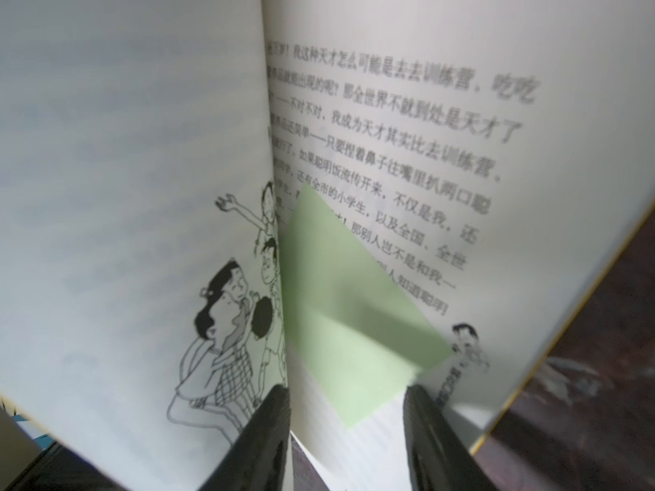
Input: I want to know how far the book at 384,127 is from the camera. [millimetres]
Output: around 69 millimetres
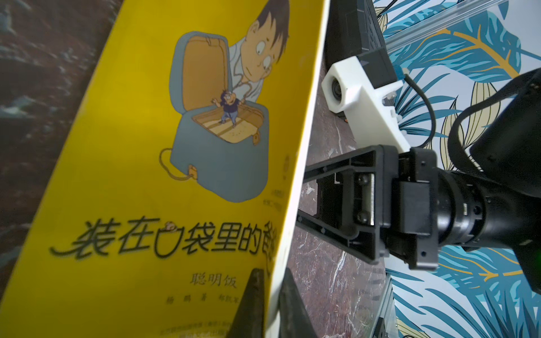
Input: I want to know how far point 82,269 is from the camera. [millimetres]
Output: around 90 millimetres
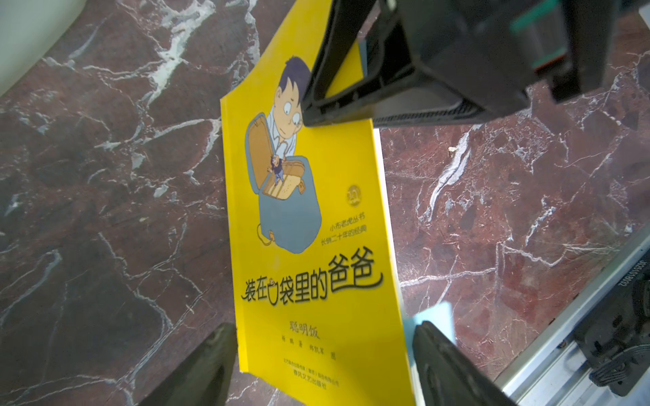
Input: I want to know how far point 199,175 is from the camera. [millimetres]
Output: around 202 millimetres
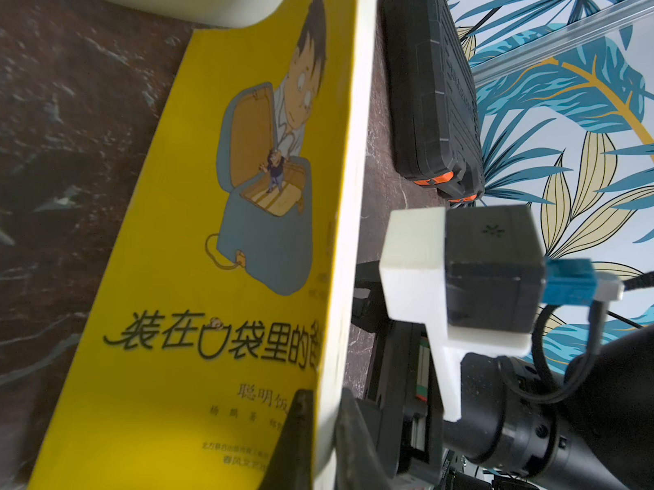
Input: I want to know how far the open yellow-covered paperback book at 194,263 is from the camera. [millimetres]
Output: around 123 millimetres
